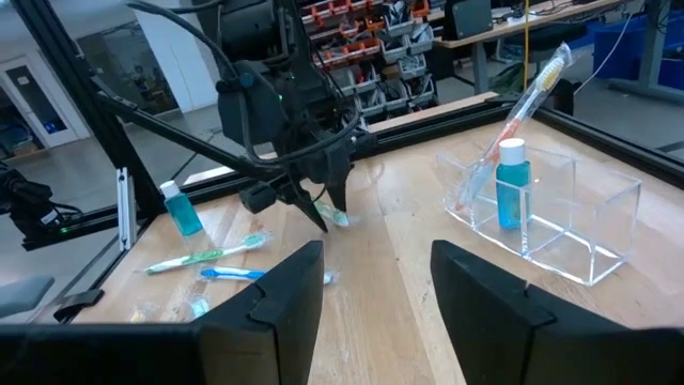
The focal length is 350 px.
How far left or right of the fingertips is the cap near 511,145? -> Right: 15.0 centimetres
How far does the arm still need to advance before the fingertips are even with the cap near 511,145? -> 23.0 centimetres
